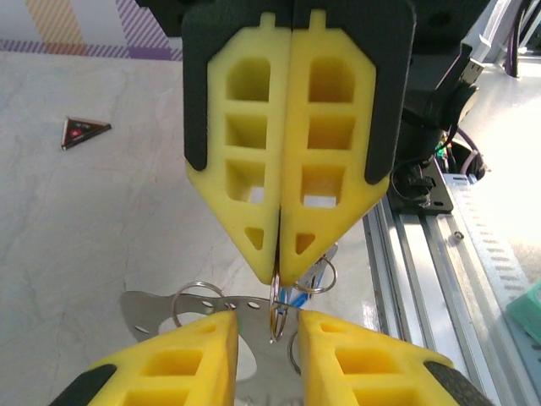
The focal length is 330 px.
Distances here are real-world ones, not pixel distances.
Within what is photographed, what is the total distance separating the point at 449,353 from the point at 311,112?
28.8 centimetres

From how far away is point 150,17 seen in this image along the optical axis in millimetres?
630

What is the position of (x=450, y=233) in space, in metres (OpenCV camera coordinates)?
(0.201, 0.032, 0.360)

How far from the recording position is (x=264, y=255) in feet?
0.279

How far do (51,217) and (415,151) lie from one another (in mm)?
413

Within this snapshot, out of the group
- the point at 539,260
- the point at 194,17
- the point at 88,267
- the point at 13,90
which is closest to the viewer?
the point at 194,17

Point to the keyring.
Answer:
[275, 312]

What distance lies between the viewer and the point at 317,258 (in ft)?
0.280

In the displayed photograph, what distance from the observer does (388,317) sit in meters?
0.298

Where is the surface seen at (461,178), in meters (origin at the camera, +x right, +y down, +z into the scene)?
(0.250, -0.033, 0.421)

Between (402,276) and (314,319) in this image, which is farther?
(402,276)

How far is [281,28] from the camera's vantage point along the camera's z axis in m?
0.075

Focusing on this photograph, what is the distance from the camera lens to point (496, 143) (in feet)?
1.548

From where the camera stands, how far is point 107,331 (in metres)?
0.281

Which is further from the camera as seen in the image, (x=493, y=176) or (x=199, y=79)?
(x=493, y=176)

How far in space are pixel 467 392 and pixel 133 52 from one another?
2.554 feet

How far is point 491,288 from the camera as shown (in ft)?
1.042

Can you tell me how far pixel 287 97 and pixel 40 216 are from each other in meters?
0.380
